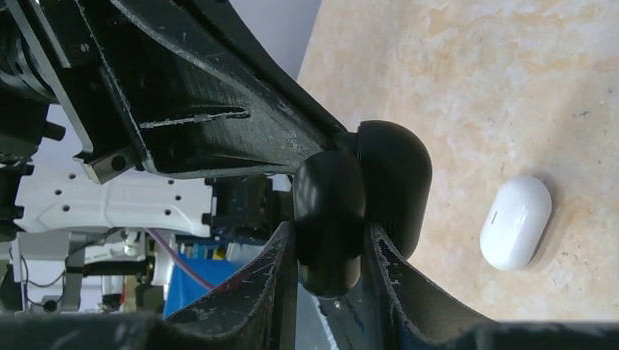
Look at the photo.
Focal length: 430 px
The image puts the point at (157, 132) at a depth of 175 millimeters.
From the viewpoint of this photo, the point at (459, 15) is 380 millimeters away.
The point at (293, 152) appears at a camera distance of 151 millimeters.
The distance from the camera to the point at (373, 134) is 138 millimeters.
